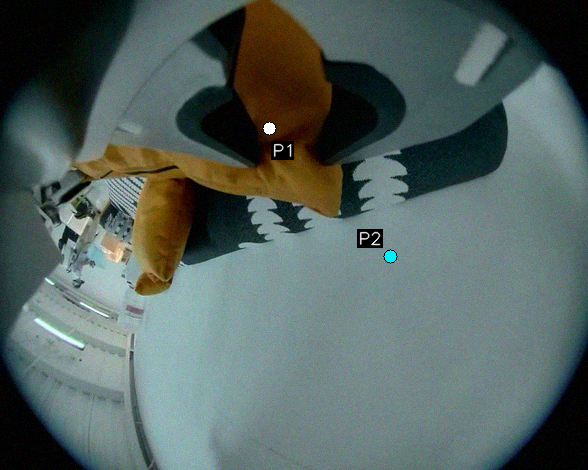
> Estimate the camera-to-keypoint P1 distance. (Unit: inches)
3.3 inches
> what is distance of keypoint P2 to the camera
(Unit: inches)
4.0 inches
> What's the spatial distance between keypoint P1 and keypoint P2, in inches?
5.4 inches
